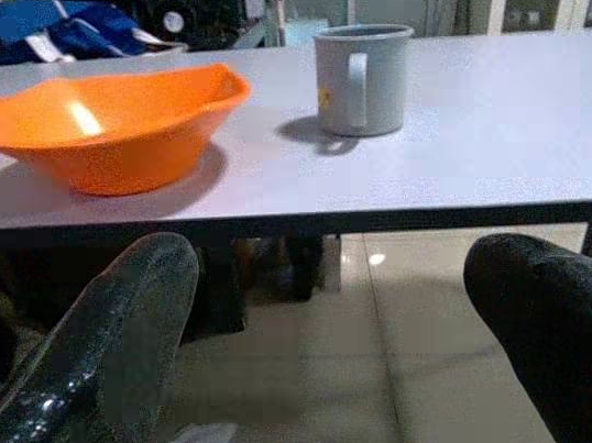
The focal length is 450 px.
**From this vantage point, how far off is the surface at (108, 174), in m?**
0.27 meters

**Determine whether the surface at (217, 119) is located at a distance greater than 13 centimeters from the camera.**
Yes

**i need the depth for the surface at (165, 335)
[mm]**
83 millimeters

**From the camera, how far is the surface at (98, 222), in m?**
0.26 meters

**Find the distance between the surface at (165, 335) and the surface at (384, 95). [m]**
0.31 meters

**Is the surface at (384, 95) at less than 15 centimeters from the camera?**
No

